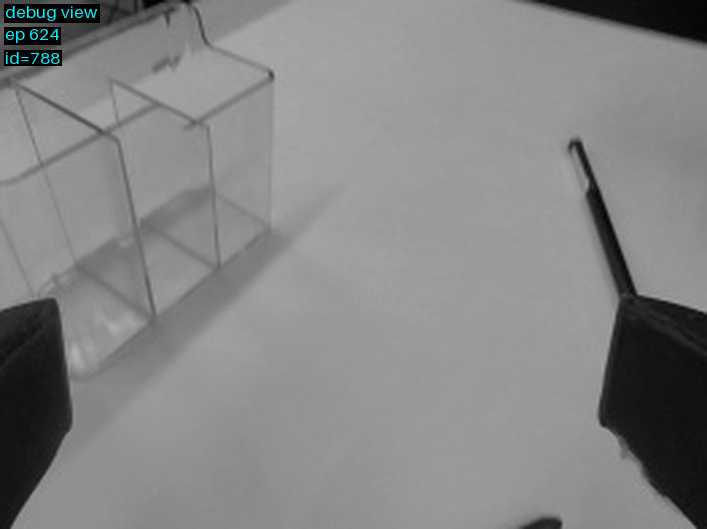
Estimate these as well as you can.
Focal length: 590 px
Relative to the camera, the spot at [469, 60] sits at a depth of 45.8 cm.
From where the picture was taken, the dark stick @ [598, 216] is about 33.1 cm away.
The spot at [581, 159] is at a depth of 36.6 cm.
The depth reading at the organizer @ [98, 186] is 18.3 cm.
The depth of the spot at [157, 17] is 24.3 cm.
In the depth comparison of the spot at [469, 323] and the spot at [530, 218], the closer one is the spot at [469, 323].
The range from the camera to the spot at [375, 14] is 50.4 cm.
